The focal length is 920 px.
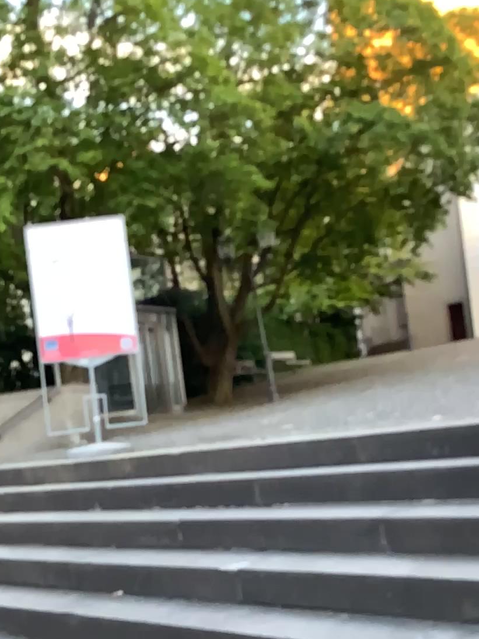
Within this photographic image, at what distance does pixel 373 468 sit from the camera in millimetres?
4232

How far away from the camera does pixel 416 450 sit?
412 cm

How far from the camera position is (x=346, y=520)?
3933 mm

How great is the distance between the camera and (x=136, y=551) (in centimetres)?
463

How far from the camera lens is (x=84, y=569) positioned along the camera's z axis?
15.4ft
